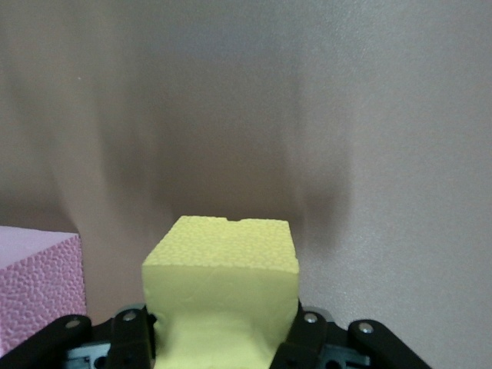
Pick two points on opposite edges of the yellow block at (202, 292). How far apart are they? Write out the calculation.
Actual size: about 5.8 cm
Endpoints: (144, 292), (297, 292)
Size in pixels = 297 - 144 = 153 px
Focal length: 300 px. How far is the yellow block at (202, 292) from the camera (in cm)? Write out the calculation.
Distance = focal length * actual size / size in pixels = 300 * 5.8 / 153 = 11.4 cm
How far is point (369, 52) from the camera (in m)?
0.151
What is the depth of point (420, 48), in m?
0.147
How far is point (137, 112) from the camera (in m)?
0.176
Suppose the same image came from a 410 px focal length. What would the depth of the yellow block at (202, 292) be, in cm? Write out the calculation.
Distance = focal length * actual size / size in pixels = 410 * 5.8 / 153 = 15.5 cm
